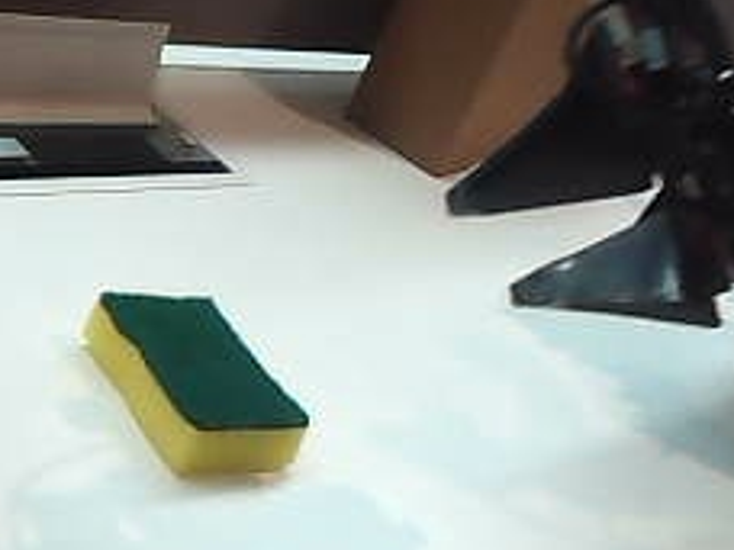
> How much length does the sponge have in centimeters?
11.5 centimetres
